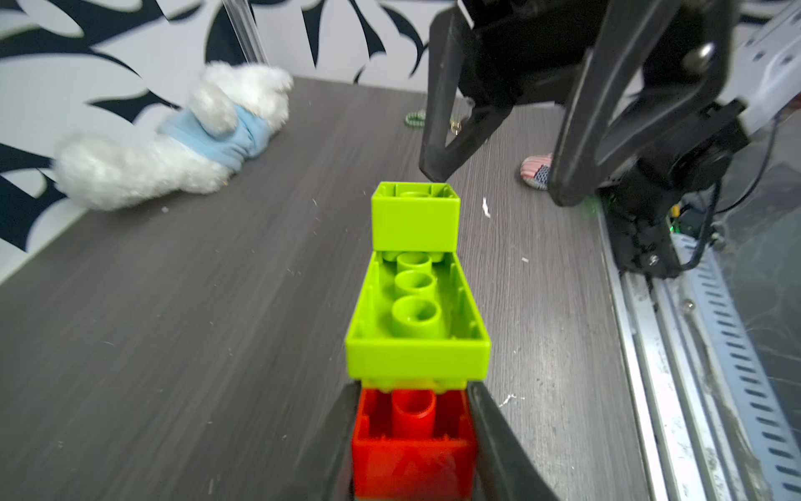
The camera's distance to the topmost lime brick comes out to 0.095 metres.
From the image, the width of the topmost lime brick is estimated at 0.029 metres.
